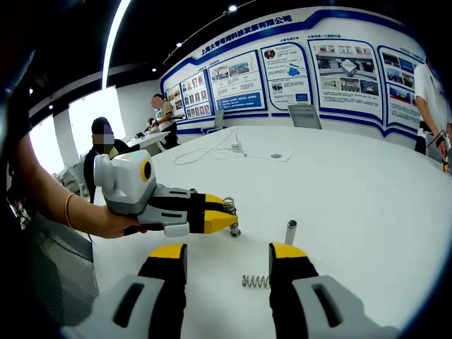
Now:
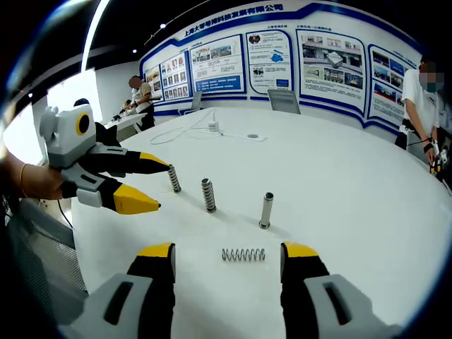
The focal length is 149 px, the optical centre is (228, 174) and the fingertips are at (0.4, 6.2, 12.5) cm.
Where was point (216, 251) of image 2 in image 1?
[237, 278]
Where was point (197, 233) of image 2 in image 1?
[220, 258]
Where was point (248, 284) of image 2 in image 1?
[267, 310]
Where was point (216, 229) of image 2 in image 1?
[239, 255]
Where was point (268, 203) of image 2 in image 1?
[291, 231]
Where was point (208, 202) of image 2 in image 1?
[232, 227]
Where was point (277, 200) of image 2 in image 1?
[300, 224]
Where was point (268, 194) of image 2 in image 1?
[292, 222]
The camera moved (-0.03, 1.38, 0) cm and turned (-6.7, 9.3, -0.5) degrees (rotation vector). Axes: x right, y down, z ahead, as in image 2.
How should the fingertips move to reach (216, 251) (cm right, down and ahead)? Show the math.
Same point in image 1: (237, 278)
Lens distortion: too large to triangulate
Depth by eye ~ 17.3 cm
Right of the camera ~ -1.6 cm
Down from the camera ~ 9.9 cm
Offset = (right, down, depth) - fingertips = (-1.6, 9.9, 17.3) - (0.4, 6.2, 12.5) = (-2.0, 3.7, 4.8) cm
Between the fingers? no
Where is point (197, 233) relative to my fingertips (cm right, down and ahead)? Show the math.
Same point in image 1: (220, 258)
Lens distortion: too large to triangulate
Depth by eye ~ 19.9 cm
Right of the camera ~ -4.5 cm
Down from the camera ~ 8.4 cm
Offset = (right, down, depth) - fingertips = (-4.5, 8.4, 19.9) - (0.4, 6.2, 12.5) = (-4.9, 2.2, 7.4) cm
Between the fingers? no
